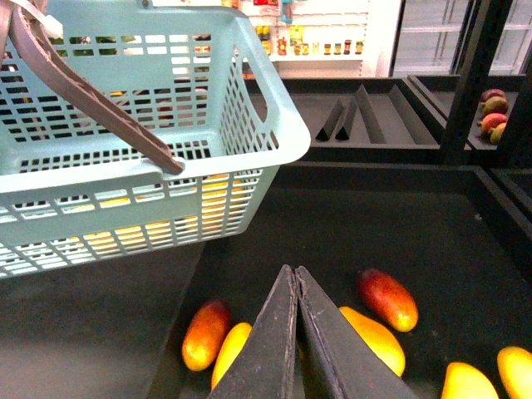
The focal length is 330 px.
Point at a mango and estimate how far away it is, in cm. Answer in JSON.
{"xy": [209, 326], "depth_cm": 49.4}
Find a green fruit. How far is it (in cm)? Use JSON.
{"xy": [497, 104], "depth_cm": 113.3}
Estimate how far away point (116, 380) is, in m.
0.47
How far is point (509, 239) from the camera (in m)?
0.66
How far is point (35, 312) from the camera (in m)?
0.56
